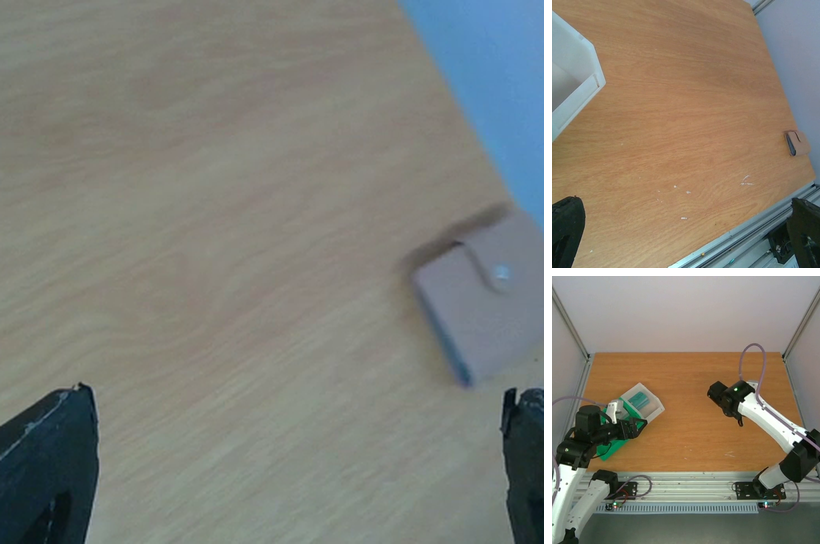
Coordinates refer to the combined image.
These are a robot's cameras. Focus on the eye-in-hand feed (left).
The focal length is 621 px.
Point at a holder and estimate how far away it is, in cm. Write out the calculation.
Location: (494, 293)
Opposite edges: (460, 234), (528, 352)
Apparent size = sqrt((528 - 460)^2 + (352 - 234)^2) = 136 px
True size: about 8.3 cm
Distance from the camera = focal length * true size / apparent size = 621 * 8.3 / 136 = 37.9 cm
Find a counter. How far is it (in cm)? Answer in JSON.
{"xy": [112, 70], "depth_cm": 33.6}
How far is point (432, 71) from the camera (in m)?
0.436
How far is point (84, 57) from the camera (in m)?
0.332
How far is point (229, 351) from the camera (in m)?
0.317
